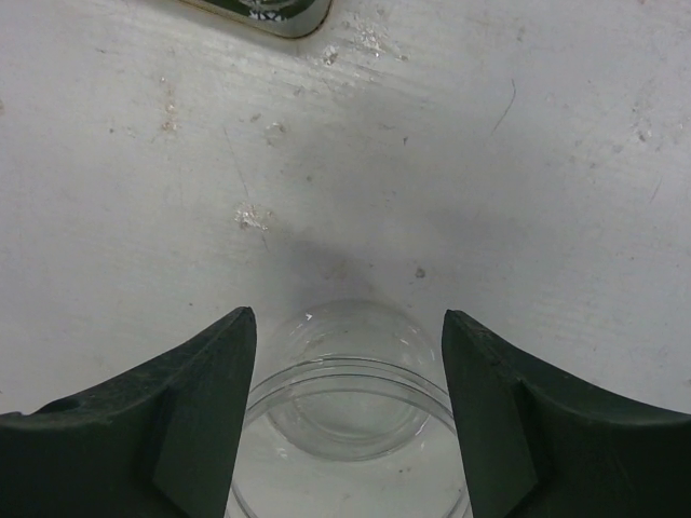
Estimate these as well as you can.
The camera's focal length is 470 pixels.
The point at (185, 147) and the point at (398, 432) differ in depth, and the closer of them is the point at (185, 147).
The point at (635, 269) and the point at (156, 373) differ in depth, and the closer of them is the point at (156, 373).
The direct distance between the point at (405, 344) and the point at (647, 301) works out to 10.2 centimetres.
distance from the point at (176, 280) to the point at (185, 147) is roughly 5.2 centimetres
